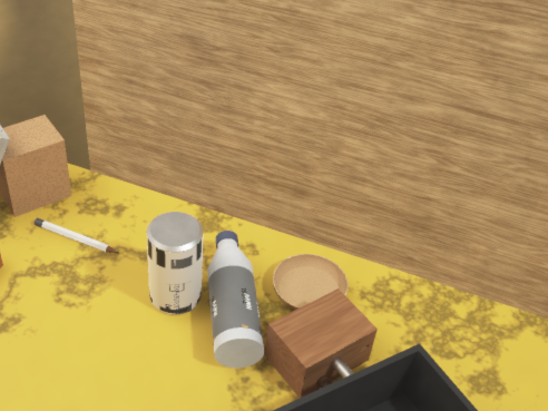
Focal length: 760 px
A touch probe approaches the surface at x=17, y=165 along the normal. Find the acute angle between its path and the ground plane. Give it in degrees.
0
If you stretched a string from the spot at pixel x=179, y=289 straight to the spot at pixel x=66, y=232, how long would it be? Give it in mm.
211
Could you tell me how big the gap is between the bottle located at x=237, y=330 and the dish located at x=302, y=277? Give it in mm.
26
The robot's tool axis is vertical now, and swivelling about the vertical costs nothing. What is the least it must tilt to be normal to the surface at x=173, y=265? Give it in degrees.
90
